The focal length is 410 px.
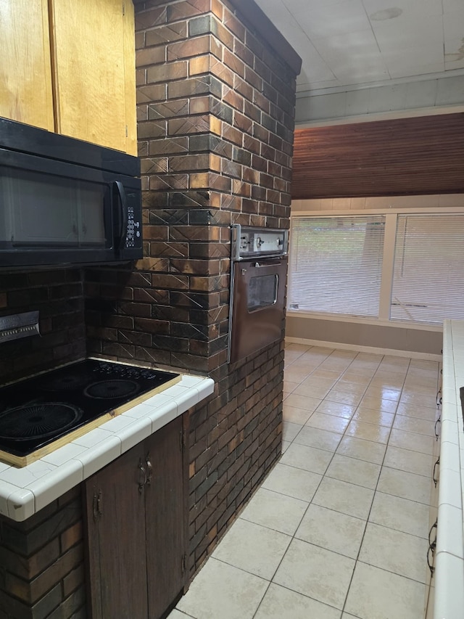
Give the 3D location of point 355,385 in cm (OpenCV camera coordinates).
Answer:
(130, 80, 427)

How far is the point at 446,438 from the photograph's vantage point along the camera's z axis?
1408 mm

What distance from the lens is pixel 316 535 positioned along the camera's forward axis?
81.7 inches

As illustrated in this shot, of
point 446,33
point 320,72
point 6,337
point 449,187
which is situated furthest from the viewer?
point 449,187

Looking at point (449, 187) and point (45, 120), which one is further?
point (449, 187)

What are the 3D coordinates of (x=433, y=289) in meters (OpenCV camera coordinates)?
(2.52, -0.25, 5.07)

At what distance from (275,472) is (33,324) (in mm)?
1767

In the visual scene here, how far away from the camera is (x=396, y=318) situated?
17.5 feet

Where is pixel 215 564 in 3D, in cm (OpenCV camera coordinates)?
(-7, 117, 186)

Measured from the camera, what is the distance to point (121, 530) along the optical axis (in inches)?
49.5

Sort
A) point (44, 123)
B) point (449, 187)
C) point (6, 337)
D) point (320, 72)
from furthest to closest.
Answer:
point (449, 187) → point (320, 72) → point (6, 337) → point (44, 123)

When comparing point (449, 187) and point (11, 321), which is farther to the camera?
point (449, 187)

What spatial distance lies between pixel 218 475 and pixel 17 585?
1021 mm

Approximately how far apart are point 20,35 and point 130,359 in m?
1.21

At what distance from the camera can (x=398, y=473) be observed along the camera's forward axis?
2637 millimetres

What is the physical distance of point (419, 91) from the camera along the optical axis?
2703 millimetres

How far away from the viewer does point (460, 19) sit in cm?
192

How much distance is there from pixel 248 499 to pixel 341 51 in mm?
2569

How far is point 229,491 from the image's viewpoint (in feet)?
6.73

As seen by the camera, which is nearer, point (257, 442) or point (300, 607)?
point (300, 607)

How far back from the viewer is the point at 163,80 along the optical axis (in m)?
1.59

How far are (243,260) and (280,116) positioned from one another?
905 mm

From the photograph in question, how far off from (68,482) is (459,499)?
1.01m
